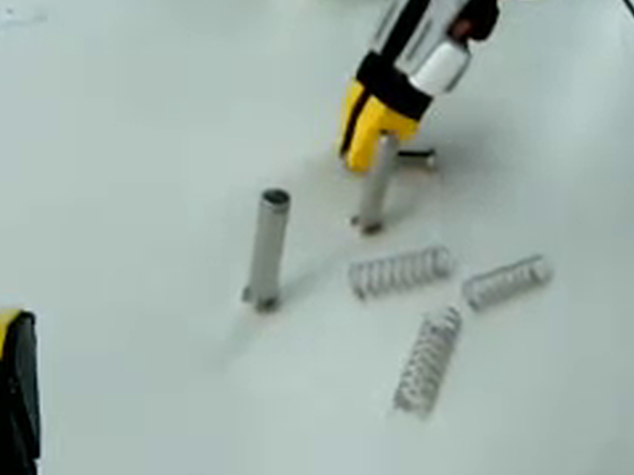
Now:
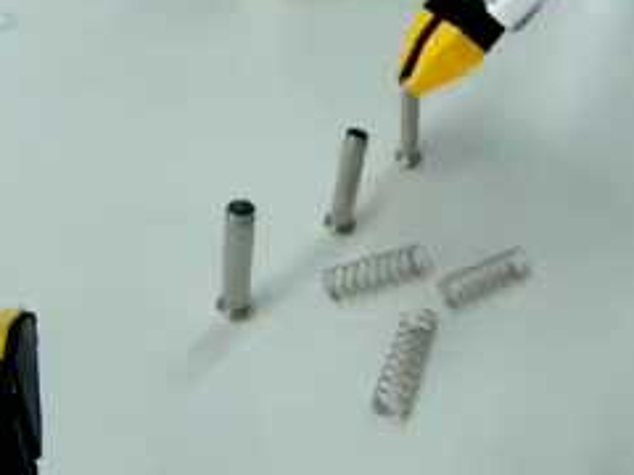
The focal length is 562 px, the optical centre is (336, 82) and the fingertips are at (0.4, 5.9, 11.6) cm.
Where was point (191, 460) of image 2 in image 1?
[209, 450]
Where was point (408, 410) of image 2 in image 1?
[430, 405]
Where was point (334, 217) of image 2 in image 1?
[361, 217]
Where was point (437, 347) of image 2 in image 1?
[459, 346]
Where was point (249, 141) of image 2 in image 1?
[270, 141]
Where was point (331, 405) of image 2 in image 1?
[350, 401]
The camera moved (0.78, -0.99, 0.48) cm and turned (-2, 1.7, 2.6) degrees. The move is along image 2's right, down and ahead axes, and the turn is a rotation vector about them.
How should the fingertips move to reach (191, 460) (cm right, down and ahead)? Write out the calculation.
Match in image 1: (209, 450)
Lens distortion: too large to triangulate
Depth by eye ≈ 15.8 cm
Right of the camera ≈ -5.1 cm
Down from the camera ≈ 13.2 cm
Offset = (right, down, depth) − fingertips = (-5.1, 13.2, 15.8) − (0.4, 5.9, 11.6) = (-5.5, 7.3, 4.2) cm
If I closed now, would that point be between the fingertips? no
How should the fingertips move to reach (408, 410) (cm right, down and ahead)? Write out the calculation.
Match in image 1: (430, 405)
Lens distortion: noticeable, but triangulation still works here
Corrected for the turn = (430, 405) rotated by (2, -1.7, -2.6) degrees = (425, 374)
Parallax in y = 374 − 410 = -36 px
Pixels from centre = 374 − 82 = 292 px
Depth = (focal length × move down − pixels from centre × move ahead) ÷ parallax = (562 × (-0.99) − 292 × 0.48) ÷ (-36) = (-556.38 − 140.16) ÷ (-36) = -696.54 ÷ (-36) = 19.3 cm
Right of the camera ≈ 2.8 cm
Down from the camera ≈ 13.0 cm
Offset = (right, down, depth) − fingertips = (2.8, 13.0, 19.3) − (0.4, 5.9, 11.6) = (2.4, 7.1, 7.7) cm
If I closed now, would that point be between the fingertips? no
